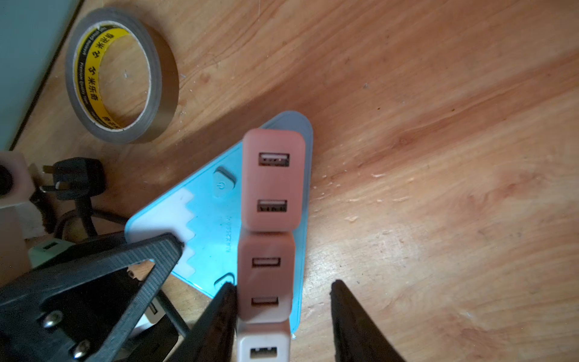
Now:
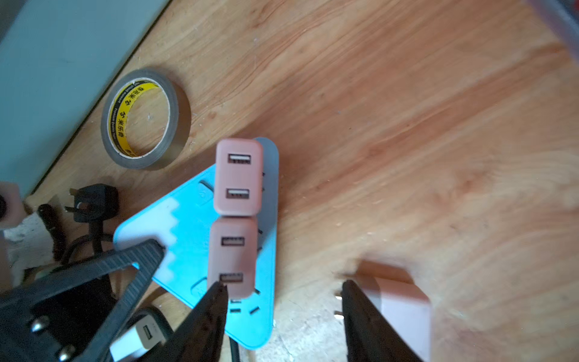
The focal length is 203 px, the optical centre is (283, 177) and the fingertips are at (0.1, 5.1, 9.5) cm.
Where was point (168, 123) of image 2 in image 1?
[150, 88]
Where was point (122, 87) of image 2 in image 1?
[84, 34]
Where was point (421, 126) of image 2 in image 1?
[470, 112]
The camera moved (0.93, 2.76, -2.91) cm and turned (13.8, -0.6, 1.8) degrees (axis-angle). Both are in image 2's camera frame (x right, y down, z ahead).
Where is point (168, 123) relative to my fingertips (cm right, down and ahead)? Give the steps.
Same point in image 1: (150, 88)
Lens distortion: small
Corrected for the turn = (150, 88) rotated by (-13.8, 0.6, -1.8) degrees = (160, 146)
Parallax in y = 146 - 123 = 23 px
Pixels from centre = 146 - 177 = -31 px
Depth = (focal length * move down - pixels from centre * move ahead) / parallax = (203 * 2.76 - (-31) * (-2.91)) / 23 = (560.28 - 90.21) / 23 = 470.07 / 23 = 20.4 cm
Right of the camera ≈ -11.6 cm
Down from the camera ≈ -5.0 cm
From the fingertips = (right, down, depth) - fingertips = (-11.6, -5.0, 20.4) - (0.1, 5.1, 9.5) = (-11.7, -10.1, 10.9) cm
Would the fingertips close on that exact spot? no
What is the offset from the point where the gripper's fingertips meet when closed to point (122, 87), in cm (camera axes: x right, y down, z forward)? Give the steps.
Same point in image 1: (84, 34)
Lens distortion: small
Corrected for the turn = (84, 34) rotated by (-13.8, 0.6, -1.8) degrees = (108, 104)
Parallax in y = 104 - 87 = 17 px
Pixels from centre = 104 - 177 = -73 px
Depth = (focal length * move down - pixels from centre * move ahead) / parallax = (203 * 2.76 - (-73) * (-2.91)) / 17 = (560.28 - 212.43) / 17 = 347.85 / 17 = 20.5 cm
Right of the camera ≈ -16.3 cm
Down from the camera ≈ -8.4 cm
From the fingertips = (right, down, depth) - fingertips = (-16.3, -8.4, 20.5) - (0.1, 5.1, 9.5) = (-16.4, -13.5, 11.0) cm
Would the fingertips close on that exact spot? no
